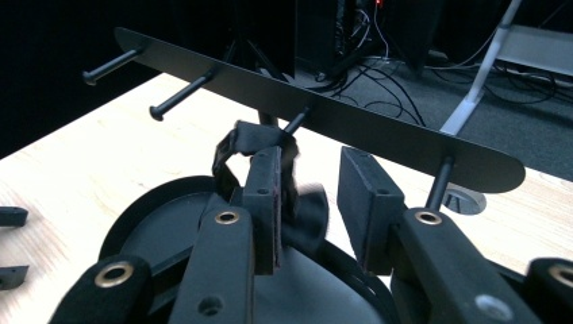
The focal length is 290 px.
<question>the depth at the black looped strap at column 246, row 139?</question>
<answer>5.0 inches</answer>
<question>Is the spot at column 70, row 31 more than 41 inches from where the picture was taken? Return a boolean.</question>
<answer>false</answer>
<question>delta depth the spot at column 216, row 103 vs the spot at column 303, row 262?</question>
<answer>8.1 inches</answer>
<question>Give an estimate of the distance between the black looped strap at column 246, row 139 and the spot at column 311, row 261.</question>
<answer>7.4 inches</answer>
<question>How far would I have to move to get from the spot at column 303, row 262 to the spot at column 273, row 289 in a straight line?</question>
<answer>1.4 inches</answer>
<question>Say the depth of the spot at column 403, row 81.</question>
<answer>63.2 inches</answer>
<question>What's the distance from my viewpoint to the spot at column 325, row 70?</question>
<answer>60.0 inches</answer>
